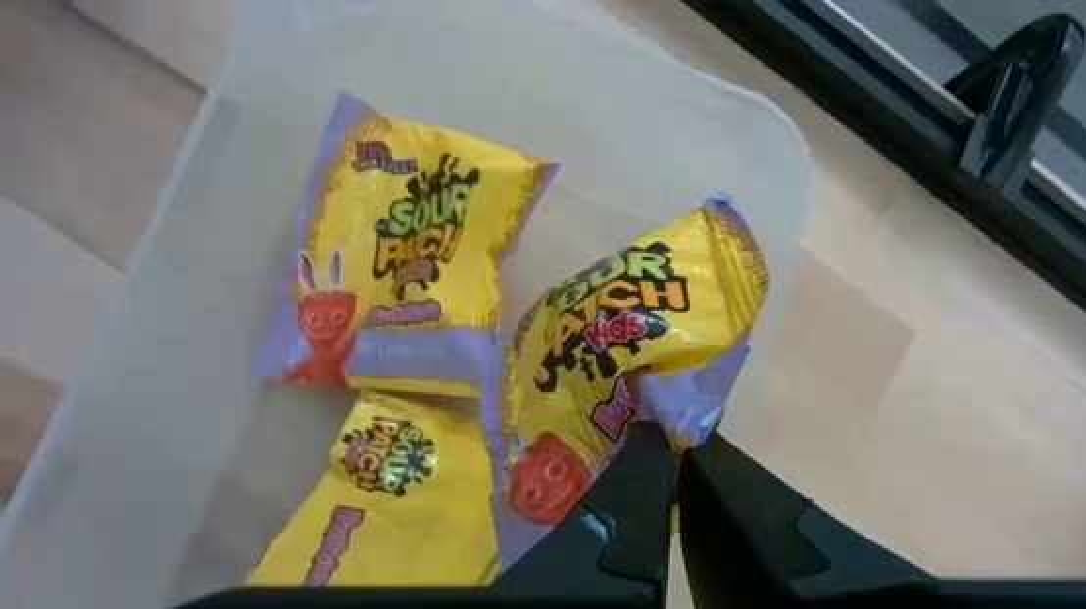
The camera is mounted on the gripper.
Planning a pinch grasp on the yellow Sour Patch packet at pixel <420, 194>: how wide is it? 60 millimeters
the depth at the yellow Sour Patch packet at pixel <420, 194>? 170 millimeters
